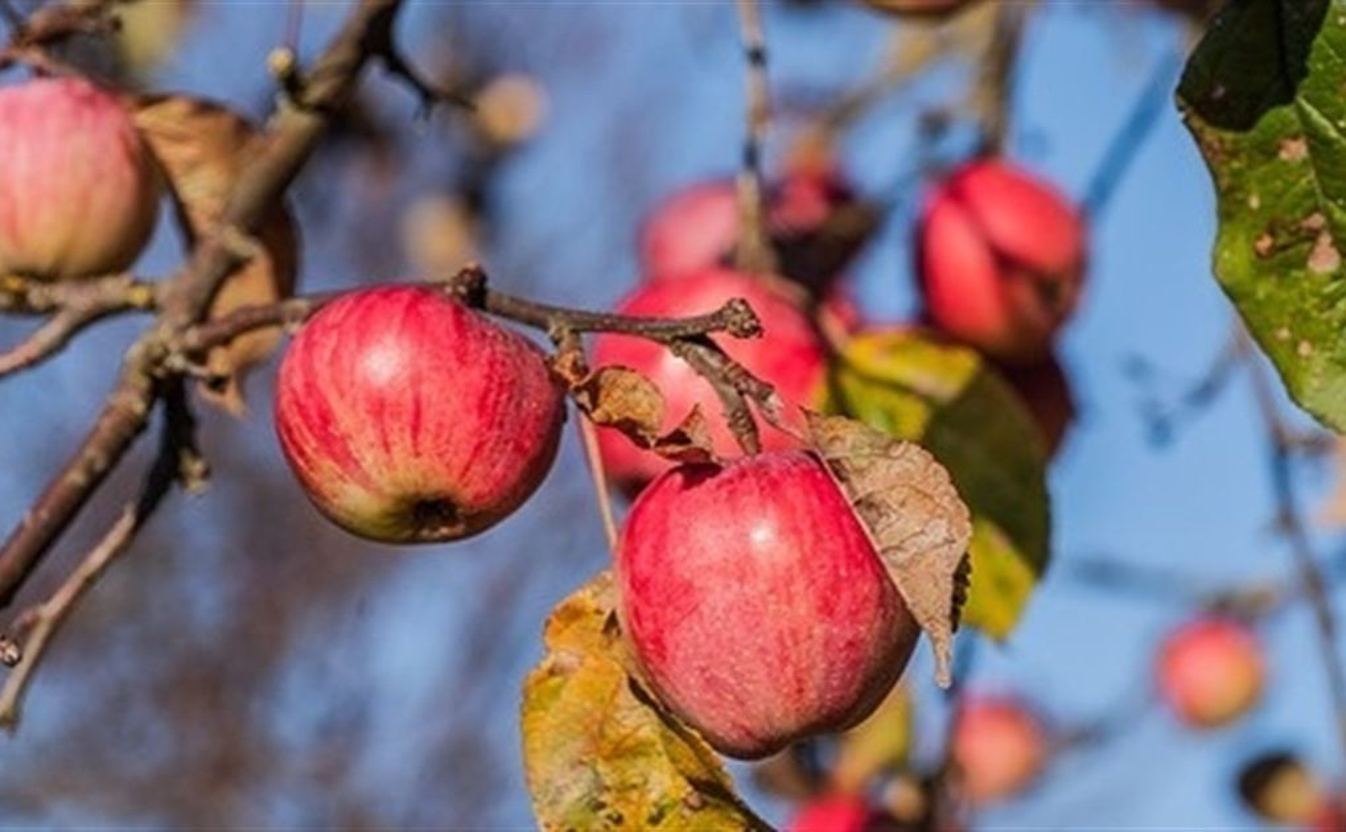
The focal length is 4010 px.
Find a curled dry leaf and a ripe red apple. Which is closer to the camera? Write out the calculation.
Curled dry leaf: pixel (201, 201), depth: about 104.0 cm
Ripe red apple: pixel (760, 602), depth: about 81.3 cm
Comparison: 81.3 < 104.0
Answer: ripe red apple
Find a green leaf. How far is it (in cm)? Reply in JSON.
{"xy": [966, 448], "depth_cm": 104.0}
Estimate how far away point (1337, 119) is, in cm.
89.1
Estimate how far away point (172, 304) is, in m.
0.953
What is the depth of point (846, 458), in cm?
82.7
